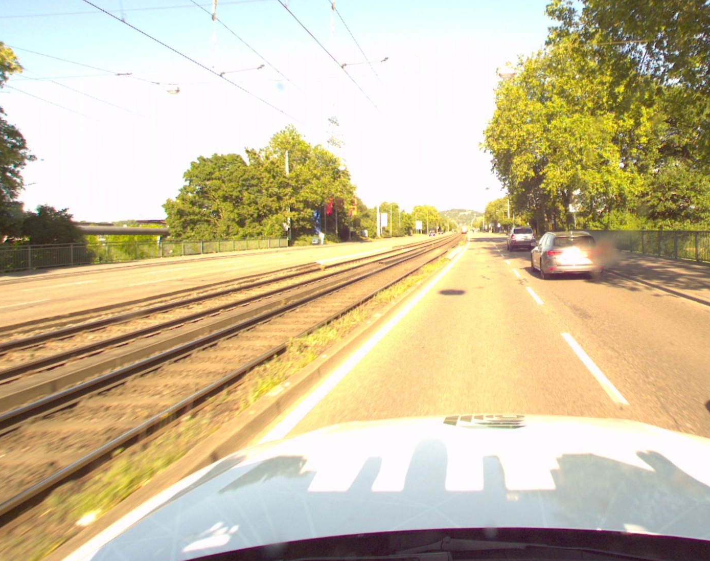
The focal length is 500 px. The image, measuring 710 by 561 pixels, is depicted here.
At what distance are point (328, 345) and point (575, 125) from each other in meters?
38.7

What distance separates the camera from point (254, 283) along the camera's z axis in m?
17.2

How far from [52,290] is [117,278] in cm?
355

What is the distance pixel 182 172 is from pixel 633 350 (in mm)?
59917

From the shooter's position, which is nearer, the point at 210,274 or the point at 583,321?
the point at 583,321

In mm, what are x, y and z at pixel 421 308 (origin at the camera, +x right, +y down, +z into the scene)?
(1378, 551, 9802)

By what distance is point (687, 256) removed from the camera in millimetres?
16691

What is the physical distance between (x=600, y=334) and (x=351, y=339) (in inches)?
138

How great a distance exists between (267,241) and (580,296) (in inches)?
1807

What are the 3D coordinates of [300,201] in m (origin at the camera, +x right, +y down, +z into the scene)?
(-6.47, -10.55, 69.06)

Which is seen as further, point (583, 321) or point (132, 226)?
point (132, 226)

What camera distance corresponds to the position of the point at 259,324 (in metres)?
10.3

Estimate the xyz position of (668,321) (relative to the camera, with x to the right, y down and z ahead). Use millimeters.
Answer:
(5021, 707, 7132)

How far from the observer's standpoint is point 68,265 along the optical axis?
3067 centimetres

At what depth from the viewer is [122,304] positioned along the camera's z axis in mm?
13313

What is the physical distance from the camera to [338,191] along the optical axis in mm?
66124

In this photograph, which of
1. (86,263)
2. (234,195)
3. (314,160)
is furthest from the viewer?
(314,160)

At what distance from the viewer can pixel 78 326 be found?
10665mm

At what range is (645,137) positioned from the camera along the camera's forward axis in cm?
3859

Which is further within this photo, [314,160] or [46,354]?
[314,160]

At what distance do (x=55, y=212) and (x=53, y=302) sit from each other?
2533cm

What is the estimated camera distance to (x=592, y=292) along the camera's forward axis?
419 inches

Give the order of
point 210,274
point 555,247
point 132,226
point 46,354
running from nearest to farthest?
1. point 46,354
2. point 555,247
3. point 210,274
4. point 132,226
